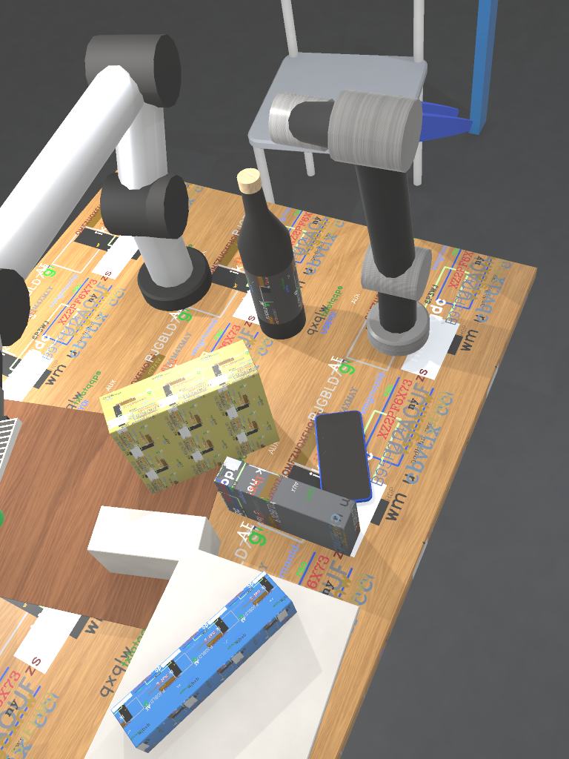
**Question:** What is the distance between the camera and the bottle at [269, 263] in millimeters?
**Answer:** 1008 mm

**Question:** How far apart are the spot at [124, 145] and the box at [203, 663] in real space, point to point in millimeters?
**Answer:** 719 mm

**Question:** Need depth of the spot at [232, 277] from the camera. Use millimeters.
**Answer:** 1243 mm

**Question:** How far is the spot at [280, 485] from where the picture was taken in millimeters?
**Answer:** 905 mm

**Question:** Give me the direct distance from the bottle at [269, 263] to the spot at [232, 277]. Use millimeters.
**Answer:** 246 mm

**Question:** Which is the closer of the two, the spot at [373, 307] or the box at [203, 663]?
**Answer:** The box at [203, 663]

**Question:** At what distance from the camera does the spot at [124, 145] appear in millimeters?
**Answer:** 1036 mm

**Question:** Please estimate how far the spot at [113, 158] lies from the spot at [373, 307]. Use millimeters.
**Answer:** 1993 mm

